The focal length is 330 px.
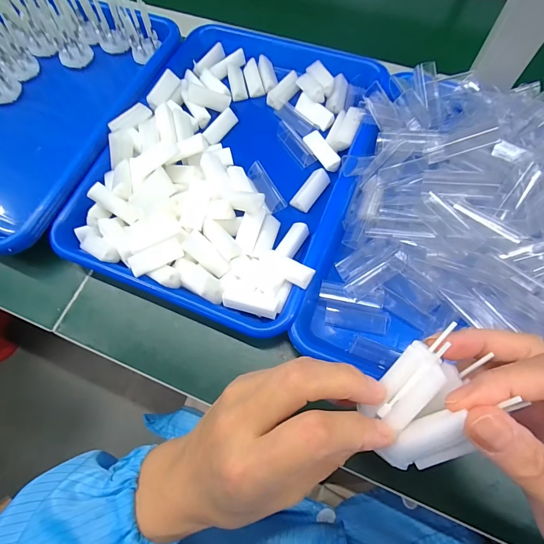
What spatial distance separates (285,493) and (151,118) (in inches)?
14.06

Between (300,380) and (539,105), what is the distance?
0.33 metres

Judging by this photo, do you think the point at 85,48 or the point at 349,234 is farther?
the point at 85,48

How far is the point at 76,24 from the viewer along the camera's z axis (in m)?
0.40

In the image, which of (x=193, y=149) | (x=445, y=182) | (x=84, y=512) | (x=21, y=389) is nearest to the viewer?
(x=84, y=512)

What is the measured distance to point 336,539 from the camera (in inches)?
11.05

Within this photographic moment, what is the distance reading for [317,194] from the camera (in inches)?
13.10

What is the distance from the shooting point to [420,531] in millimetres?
356

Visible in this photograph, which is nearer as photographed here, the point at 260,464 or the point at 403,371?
the point at 260,464

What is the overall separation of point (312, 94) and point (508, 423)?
0.34 meters

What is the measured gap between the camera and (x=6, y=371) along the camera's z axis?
3.331ft

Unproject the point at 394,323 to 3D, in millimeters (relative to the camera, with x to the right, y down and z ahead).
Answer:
(108, 45, 291)

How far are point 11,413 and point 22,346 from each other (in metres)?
0.20

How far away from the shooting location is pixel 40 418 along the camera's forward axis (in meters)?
1.06

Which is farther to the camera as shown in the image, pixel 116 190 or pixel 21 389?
pixel 21 389

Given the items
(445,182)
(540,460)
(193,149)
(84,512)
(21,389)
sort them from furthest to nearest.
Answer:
1. (21,389)
2. (193,149)
3. (445,182)
4. (84,512)
5. (540,460)

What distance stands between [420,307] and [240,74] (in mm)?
332

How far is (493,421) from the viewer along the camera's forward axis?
144mm

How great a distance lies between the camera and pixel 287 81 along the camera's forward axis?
380 millimetres

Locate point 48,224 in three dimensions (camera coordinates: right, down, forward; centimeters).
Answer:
(-21.4, -4.6, 31.8)

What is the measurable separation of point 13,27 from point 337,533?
639 mm

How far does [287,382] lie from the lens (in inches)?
6.01

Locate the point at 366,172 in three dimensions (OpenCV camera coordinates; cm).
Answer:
(8.9, -9.4, 31.4)
